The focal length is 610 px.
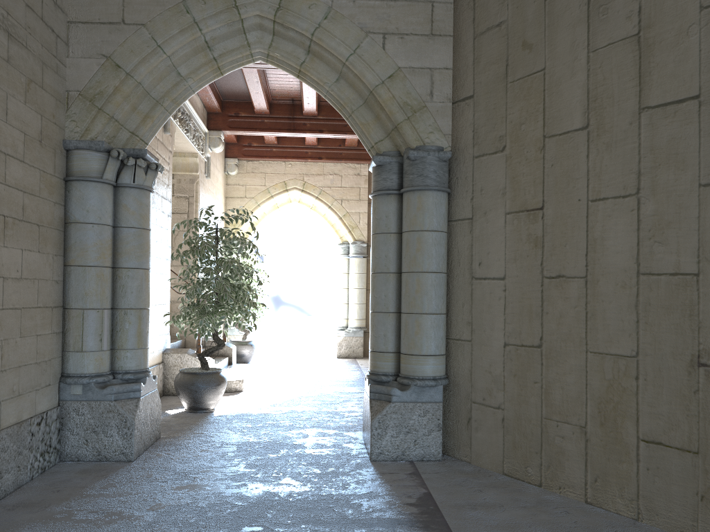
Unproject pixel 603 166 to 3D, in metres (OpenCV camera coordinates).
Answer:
(1.09, -0.56, 2.70)

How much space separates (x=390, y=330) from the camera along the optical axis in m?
3.57

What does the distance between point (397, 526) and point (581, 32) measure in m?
2.32

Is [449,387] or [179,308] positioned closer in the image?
[449,387]

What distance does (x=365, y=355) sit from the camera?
9529mm

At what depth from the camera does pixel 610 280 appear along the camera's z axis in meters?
2.67

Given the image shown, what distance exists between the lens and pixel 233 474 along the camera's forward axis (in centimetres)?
312

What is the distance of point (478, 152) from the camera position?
337 centimetres

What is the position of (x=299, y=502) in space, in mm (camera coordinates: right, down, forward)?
(-243, 916, 2704)

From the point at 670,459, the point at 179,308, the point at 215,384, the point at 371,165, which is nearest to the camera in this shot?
the point at 670,459

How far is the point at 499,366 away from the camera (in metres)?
3.21

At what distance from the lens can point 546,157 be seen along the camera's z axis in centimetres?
298

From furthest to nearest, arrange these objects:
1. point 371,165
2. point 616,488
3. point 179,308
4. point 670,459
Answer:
1. point 179,308
2. point 371,165
3. point 616,488
4. point 670,459

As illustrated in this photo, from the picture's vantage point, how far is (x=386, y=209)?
141 inches

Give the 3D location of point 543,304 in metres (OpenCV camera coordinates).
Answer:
(0.91, 0.05, 2.98)

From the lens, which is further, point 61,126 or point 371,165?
point 371,165

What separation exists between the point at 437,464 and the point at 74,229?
7.69 feet

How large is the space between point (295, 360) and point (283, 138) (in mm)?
3258

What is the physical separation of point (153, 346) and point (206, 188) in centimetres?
296

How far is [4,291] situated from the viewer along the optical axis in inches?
107

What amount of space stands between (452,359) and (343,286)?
592 centimetres

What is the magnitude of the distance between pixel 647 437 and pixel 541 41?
6.28 ft

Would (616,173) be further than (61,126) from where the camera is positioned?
No
